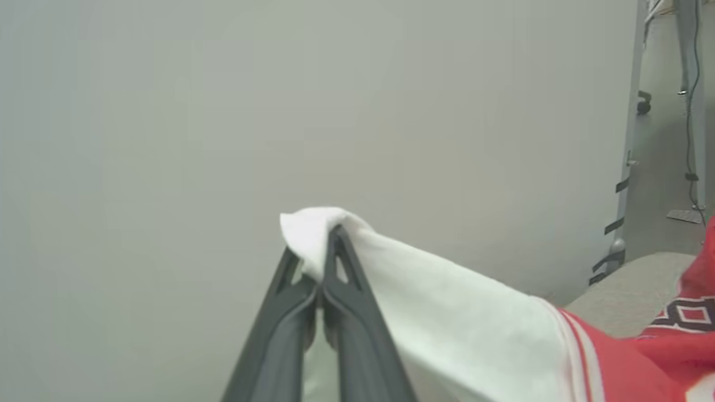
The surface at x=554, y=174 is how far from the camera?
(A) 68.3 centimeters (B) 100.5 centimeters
A
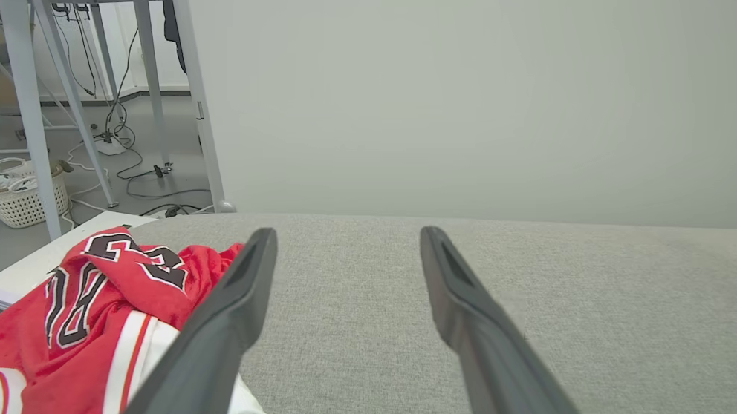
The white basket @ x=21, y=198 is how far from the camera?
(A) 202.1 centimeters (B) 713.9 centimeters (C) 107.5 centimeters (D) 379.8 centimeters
C
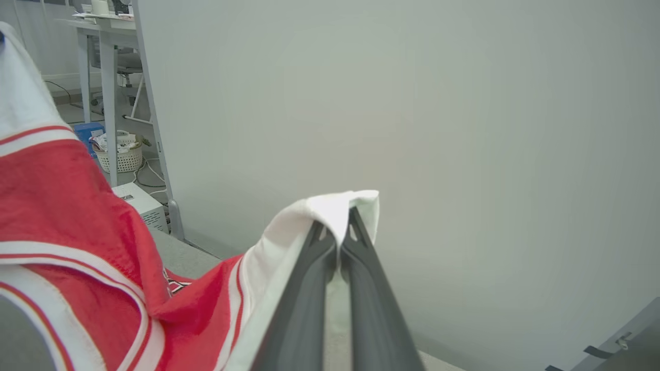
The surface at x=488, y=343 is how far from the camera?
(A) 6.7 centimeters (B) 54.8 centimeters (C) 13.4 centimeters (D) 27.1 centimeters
B
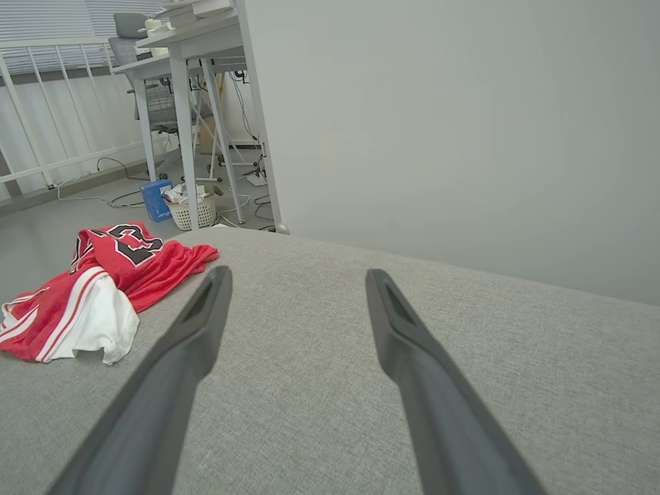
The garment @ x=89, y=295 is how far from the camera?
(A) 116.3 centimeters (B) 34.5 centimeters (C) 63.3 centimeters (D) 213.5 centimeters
B
